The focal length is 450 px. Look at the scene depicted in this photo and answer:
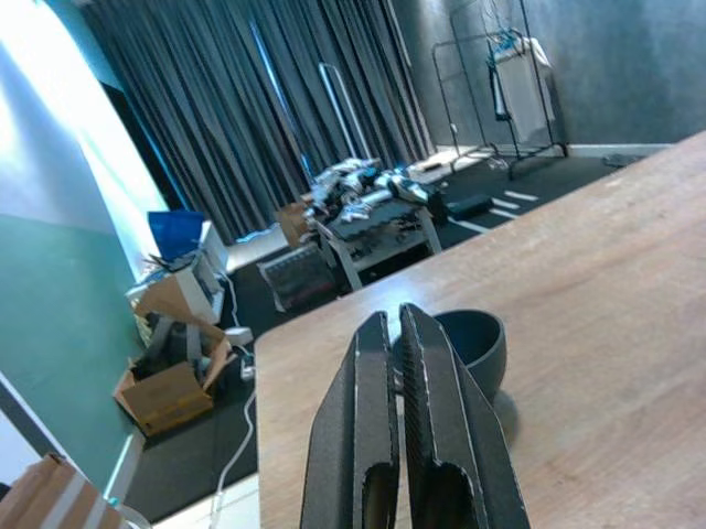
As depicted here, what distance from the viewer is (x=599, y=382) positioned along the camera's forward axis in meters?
0.343

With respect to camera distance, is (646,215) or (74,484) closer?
(646,215)

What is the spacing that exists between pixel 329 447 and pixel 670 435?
30.5 centimetres

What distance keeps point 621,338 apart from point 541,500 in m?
0.175

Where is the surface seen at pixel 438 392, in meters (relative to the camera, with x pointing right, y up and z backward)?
(0.014, -0.022, -0.075)

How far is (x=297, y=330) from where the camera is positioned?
636 mm

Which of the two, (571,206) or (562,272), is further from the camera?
(571,206)

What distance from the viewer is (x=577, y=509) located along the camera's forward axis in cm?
26.0

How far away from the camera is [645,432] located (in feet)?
0.949

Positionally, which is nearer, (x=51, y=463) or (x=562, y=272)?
(x=562, y=272)

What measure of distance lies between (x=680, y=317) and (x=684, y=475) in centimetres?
16.4

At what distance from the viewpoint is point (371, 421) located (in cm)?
7.0

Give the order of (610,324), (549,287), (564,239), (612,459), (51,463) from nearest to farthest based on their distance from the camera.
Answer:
(612,459) < (610,324) < (549,287) < (564,239) < (51,463)

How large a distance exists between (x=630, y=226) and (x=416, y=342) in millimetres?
576

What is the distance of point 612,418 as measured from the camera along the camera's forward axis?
1.015 feet

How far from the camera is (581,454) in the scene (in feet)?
0.959

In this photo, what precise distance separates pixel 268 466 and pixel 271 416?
73mm

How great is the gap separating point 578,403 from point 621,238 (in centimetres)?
28.9

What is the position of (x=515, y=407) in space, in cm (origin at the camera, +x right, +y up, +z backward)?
(12.7, -11.3, -35.2)

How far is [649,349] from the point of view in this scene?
35.4 centimetres

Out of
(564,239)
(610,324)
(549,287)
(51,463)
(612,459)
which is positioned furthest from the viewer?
(51,463)

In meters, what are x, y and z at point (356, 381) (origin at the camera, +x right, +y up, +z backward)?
(0.000, -0.021, -0.079)

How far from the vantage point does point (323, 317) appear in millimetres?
642
